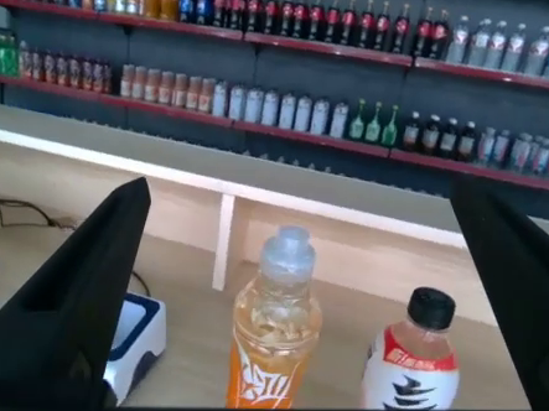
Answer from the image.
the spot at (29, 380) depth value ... 6.1 centimetres
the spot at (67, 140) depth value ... 62.6 centimetres
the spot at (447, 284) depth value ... 59.6 centimetres
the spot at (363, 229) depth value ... 59.8 centimetres
